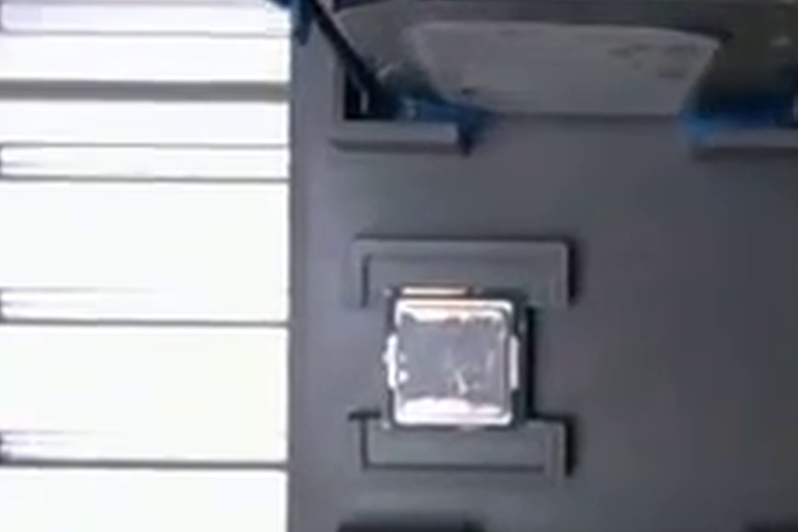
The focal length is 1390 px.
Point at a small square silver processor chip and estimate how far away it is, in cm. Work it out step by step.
Location: (456, 348)
Opposite edges: (386, 362), (519, 362)
Apparent size = 519 − 386 = 133 px
Actual size ≈ 3.4 cm
Distance = focal length × actual size ÷ apparent size = 1390 × 3.4 ÷ 133 = 35.5 cm
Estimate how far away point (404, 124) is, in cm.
33.3
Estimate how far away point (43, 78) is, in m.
0.375
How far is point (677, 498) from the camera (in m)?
0.372
